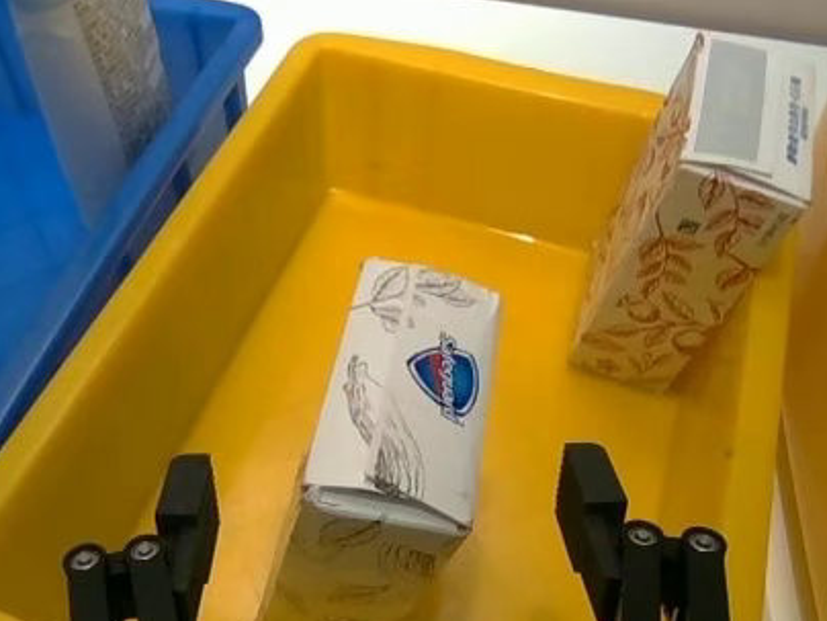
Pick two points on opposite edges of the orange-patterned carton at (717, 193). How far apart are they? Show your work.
Actual size ≈ 11.0 cm
Edge pixels: (631, 384), (785, 44)
Apparent size = √((785 − 631)² + (384 − 44)²) = 373 px
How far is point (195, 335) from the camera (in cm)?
24.8
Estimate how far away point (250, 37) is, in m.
0.283
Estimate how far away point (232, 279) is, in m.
0.263
